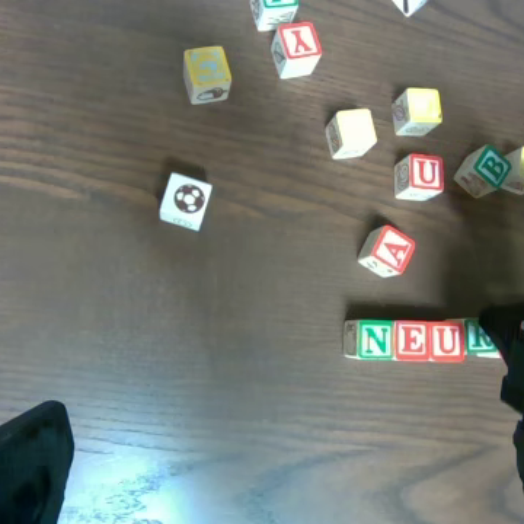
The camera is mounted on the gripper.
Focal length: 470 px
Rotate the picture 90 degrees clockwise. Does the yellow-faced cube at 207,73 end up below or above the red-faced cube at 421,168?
above
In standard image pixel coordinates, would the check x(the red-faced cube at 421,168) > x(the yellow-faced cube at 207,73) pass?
yes
